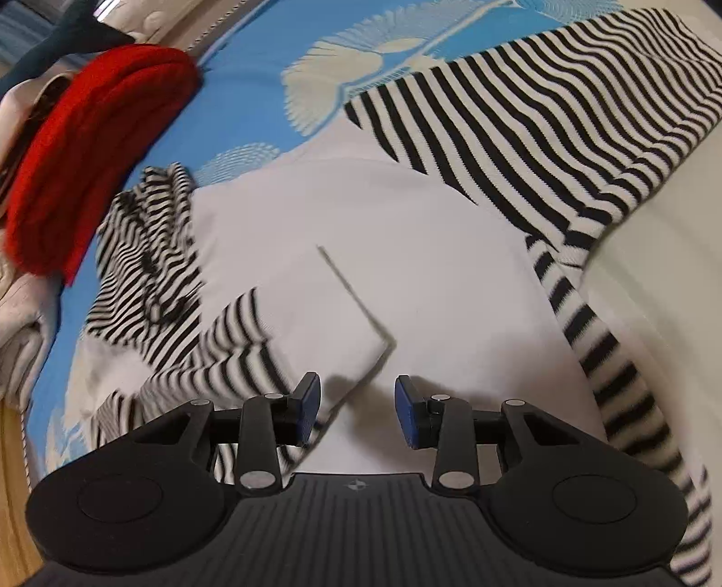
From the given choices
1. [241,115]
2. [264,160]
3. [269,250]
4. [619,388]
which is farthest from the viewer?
[241,115]

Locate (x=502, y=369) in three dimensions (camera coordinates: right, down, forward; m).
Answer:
(0.070, 0.032, 0.153)

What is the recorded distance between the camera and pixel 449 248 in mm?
184

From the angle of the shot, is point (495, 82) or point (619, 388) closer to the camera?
point (619, 388)

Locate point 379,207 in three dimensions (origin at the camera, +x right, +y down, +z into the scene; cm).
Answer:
(1.3, -6.2, 20.9)

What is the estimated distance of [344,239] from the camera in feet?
0.707

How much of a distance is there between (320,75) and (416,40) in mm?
114

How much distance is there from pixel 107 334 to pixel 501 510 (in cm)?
42.6

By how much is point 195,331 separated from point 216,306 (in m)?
0.032

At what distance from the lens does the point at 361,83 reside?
0.273m

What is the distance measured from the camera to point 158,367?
286mm

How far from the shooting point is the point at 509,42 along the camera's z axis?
0.660 ft

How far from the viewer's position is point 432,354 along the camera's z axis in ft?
0.570

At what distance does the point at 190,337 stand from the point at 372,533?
27.0cm

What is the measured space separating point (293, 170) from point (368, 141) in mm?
67

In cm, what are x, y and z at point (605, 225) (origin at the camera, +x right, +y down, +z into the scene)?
(11.7, -3.7, 12.7)

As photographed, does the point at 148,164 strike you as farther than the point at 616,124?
Yes

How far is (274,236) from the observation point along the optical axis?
0.808 ft

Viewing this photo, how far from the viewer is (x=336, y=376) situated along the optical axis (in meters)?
0.184

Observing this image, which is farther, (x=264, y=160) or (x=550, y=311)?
(x=264, y=160)

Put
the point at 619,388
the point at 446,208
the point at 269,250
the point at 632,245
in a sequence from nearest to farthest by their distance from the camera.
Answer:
the point at 619,388
the point at 632,245
the point at 446,208
the point at 269,250

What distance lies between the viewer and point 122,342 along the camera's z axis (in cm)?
32.0

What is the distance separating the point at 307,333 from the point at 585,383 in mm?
155
